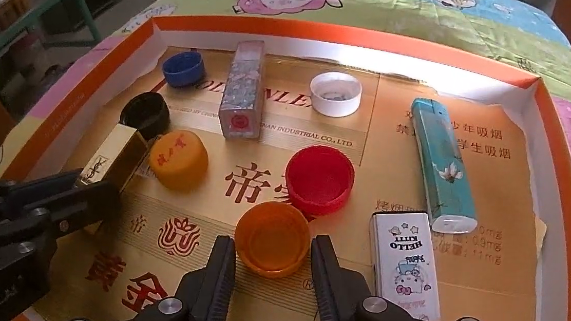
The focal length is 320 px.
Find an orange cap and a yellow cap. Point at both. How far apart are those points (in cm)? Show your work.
Orange cap: pixel (272, 243), depth ≈ 12.6 cm
Yellow cap: pixel (178, 160), depth ≈ 14.9 cm
Difference in the image plane ≈ 5.7 cm
Depth difference = 14.9 - 12.6 = 2.3 cm
Straight-line distance = √(difference in the image plane² + depth difference²) = √(5.7² + 2.3²) = 6.1 cm
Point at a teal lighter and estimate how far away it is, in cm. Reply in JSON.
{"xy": [443, 166], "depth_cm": 13.5}
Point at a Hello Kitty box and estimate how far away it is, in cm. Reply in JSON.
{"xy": [410, 263], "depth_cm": 10.9}
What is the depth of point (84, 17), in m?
1.21
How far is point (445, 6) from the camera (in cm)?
28.2
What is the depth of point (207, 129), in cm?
17.8
